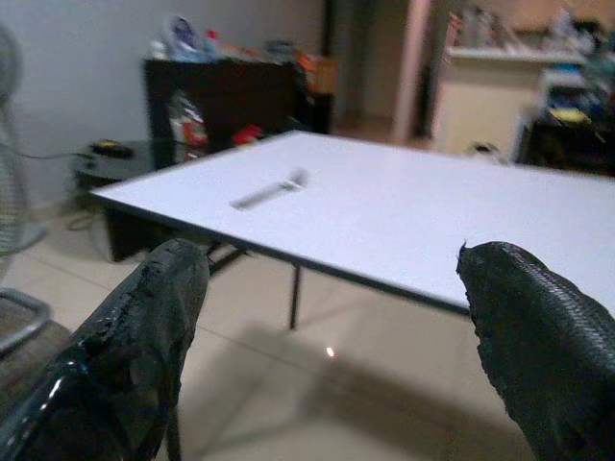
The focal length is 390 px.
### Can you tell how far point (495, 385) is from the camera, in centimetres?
8.8 cm

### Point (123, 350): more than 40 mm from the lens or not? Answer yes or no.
Yes

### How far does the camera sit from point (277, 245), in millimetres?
511 mm

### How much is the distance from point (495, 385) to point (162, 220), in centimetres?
55.1 cm

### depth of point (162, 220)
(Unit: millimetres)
574 mm

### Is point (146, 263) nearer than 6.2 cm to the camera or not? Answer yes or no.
No

